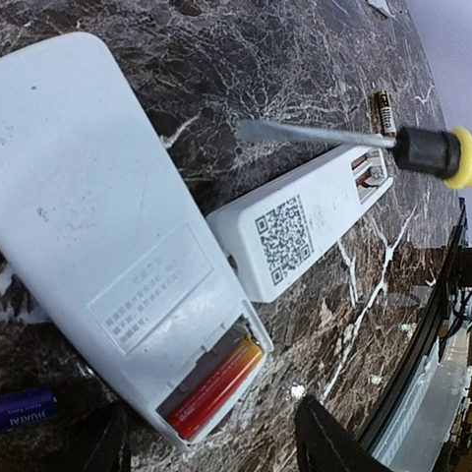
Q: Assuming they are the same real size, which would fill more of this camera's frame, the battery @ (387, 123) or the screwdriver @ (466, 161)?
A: the screwdriver
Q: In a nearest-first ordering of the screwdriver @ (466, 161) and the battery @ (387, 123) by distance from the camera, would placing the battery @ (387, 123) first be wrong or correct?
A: wrong
